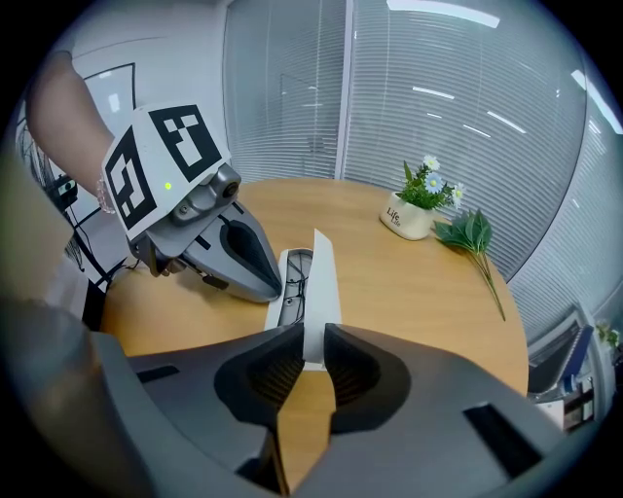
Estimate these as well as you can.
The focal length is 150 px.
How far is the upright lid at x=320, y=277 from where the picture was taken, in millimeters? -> 159 millimeters
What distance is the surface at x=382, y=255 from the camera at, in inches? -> 11 inches
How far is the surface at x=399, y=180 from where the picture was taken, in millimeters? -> 607 millimeters
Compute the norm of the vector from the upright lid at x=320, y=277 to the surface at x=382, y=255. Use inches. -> 7 inches
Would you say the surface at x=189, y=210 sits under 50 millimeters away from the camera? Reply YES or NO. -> NO
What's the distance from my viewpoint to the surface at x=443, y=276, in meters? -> 0.23 meters
